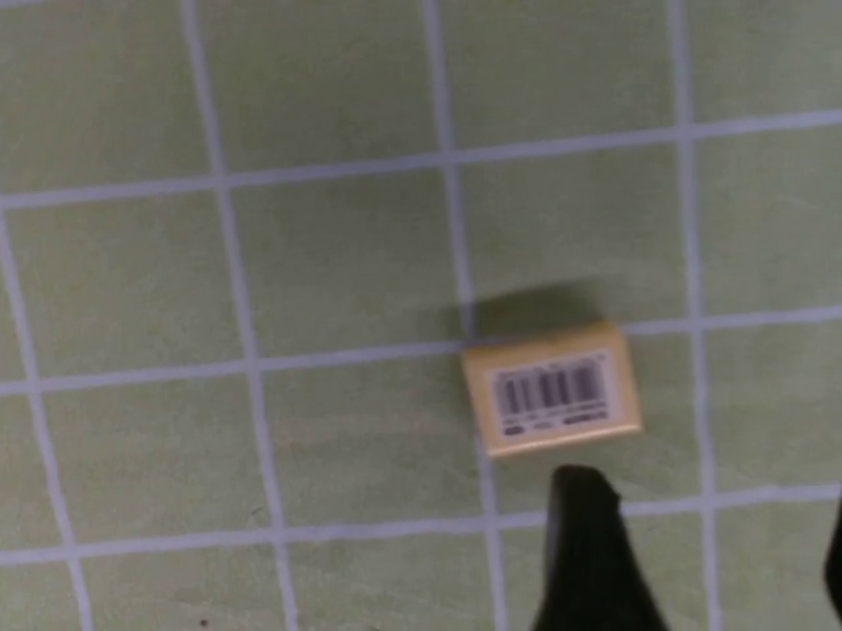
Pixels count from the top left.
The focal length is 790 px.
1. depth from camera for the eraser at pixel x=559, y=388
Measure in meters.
0.167 m.
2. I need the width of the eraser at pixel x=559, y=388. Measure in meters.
0.024 m.
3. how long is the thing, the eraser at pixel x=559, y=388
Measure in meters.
0.034 m.
